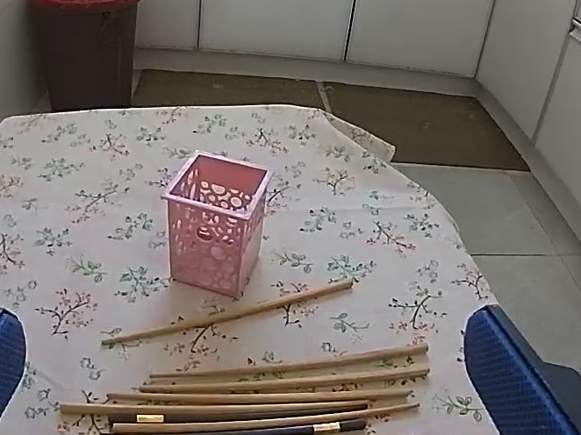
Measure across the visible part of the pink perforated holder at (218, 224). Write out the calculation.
Actual size: about 12.3 cm
Opposite edges: (199, 288), (223, 156)
Apparent size = sqrt((223 - 199)^2 + (288 - 156)^2) = 134 px
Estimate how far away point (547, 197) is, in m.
1.147
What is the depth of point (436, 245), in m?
0.572
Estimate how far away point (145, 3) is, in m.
1.372
